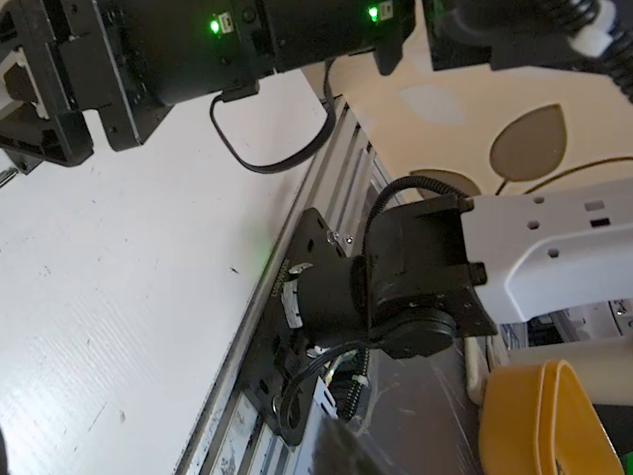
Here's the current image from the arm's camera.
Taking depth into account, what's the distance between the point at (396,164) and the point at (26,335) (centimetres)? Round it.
Approximately 56 centimetres.

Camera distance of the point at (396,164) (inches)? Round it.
Approximately 28 inches.

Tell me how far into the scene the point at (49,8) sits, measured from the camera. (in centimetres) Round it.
Approximately 16 centimetres.

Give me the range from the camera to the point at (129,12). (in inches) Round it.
Approximately 7 inches.

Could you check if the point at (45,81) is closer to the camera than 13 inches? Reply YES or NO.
YES.

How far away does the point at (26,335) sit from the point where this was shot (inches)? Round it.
Approximately 9 inches.

